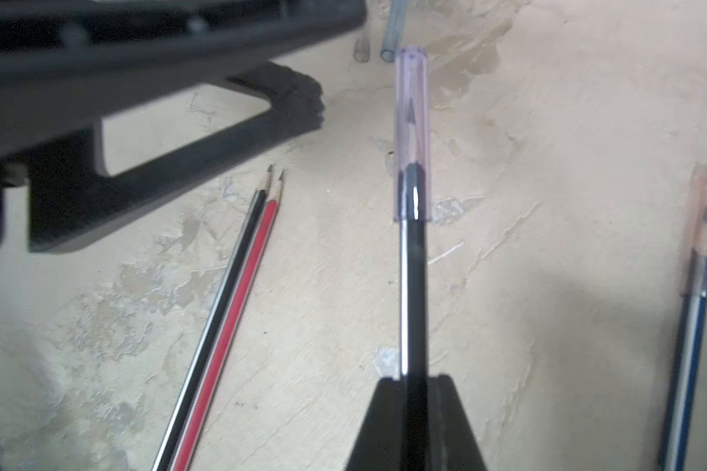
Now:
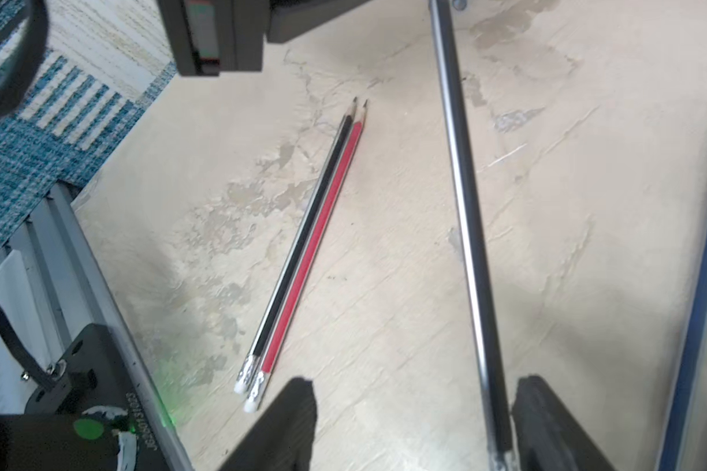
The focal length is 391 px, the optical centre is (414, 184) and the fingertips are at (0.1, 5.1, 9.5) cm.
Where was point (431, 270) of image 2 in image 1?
[354, 403]
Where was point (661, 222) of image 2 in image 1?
[611, 359]
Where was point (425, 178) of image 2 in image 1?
[349, 278]
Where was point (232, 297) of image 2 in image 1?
[122, 421]
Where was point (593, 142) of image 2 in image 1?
[536, 248]
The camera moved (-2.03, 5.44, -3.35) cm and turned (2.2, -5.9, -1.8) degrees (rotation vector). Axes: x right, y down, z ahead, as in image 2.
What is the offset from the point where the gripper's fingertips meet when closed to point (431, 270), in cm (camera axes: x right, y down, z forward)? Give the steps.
Same point in image 1: (354, 403)
Lens distortion: small
With the camera's turn undone = (354, 403) rotated by (-2.2, 5.9, 1.8) degrees = (387, 419)
Disparity in y = 419 - 270 = 149 px
Pixels from centre = 419 - 184 = 235 px
Depth = (focal length × move down - pixels from centre × move ahead) / disparity = (391 × 5.44 - 235 × (-3.35)) / 149 = (2127.04 - (-787.25)) / 149 = 2914.29 / 149 = 19.6 cm
Right of the camera ≈ 0.9 cm
Down from the camera ≈ 4.0 cm
Offset = (right, down, depth) - fingertips = (0.9, 4.0, 19.6) - (0.1, 5.1, 9.5) = (0.8, -1.1, 10.1) cm
Would the fingertips close on that exact spot? no
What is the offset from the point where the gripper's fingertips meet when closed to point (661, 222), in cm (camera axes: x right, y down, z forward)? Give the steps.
Same point in image 1: (611, 359)
Lens distortion: small
With the camera's turn undone = (611, 359) rotated by (-2.2, 5.9, 1.8) degrees = (662, 396)
Disparity in y = 396 - 222 = 174 px
Pixels from centre = 396 - 184 = 212 px
Depth = (focal length × move down - pixels from centre × move ahead) / disparity = (391 × 5.44 - 212 × (-3.35)) / 174 = (2127.04 - (-710.2)) / 174 = 2837.24 / 174 = 16.3 cm
Right of the camera = (x - centre x) × depth / focal length = (661 - 414) × 16.3 / 391 = 10.3 cm
Down from the camera = (y - centre y) × depth / focal length = (222 - 184) × 16.3 / 391 = 1.6 cm
Offset = (right, down, depth) - fingertips = (10.3, 1.6, 16.3) - (0.1, 5.1, 9.5) = (10.2, -3.5, 6.8) cm
Would the fingertips close on that exact spot? no
